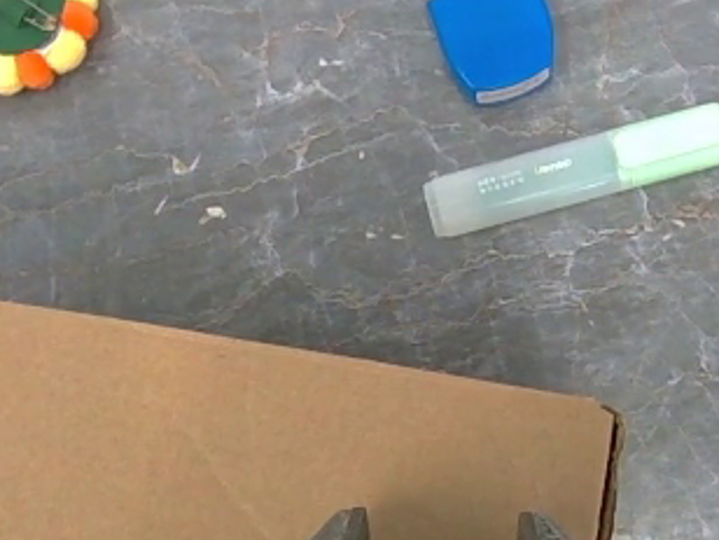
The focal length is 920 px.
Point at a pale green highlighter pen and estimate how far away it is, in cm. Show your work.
Location: (687, 141)
Edge pixels: (572, 140), (588, 199)
Size in pixels = √((588 − 572)² + (199 − 140)²) = 61 px
True size ≈ 2.2 cm
Depth = focal length × true size / size in pixels = 920 × 2.2 / 61 = 33.2 cm
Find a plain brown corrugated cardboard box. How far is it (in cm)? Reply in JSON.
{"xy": [15, 475], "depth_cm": 15.5}
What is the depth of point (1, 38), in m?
0.363
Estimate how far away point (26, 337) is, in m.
0.169
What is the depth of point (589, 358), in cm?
34.8
